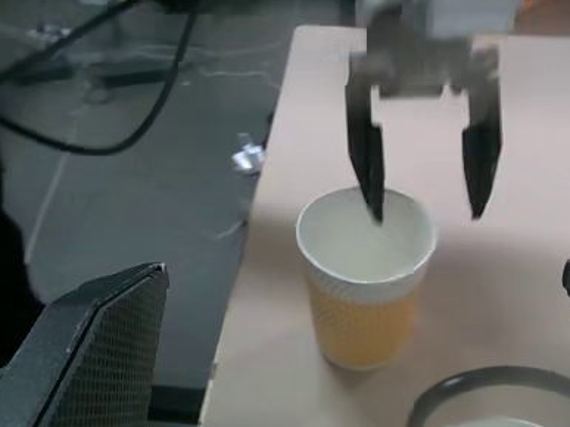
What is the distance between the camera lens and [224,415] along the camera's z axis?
312 millimetres

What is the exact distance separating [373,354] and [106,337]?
10.26 inches

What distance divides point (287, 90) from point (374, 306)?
13.61 inches

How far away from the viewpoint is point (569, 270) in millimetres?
99

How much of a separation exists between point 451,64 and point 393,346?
153mm

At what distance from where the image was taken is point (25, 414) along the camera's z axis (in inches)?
2.42

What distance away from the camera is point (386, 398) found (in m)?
0.314

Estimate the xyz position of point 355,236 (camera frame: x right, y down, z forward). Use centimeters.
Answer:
(4.0, 1.3, 32.4)

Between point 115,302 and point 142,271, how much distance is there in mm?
14

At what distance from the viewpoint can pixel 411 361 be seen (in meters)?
0.331

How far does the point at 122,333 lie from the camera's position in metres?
0.081

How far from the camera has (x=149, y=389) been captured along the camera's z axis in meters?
0.089

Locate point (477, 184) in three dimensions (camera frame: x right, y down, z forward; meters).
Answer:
(0.108, -0.016, 0.323)

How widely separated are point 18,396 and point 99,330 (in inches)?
0.49

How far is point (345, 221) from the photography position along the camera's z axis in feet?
1.050

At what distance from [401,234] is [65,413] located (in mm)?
265

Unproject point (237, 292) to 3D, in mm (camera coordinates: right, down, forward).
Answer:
(-30, 51, 380)

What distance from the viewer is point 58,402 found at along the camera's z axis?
2.48 inches
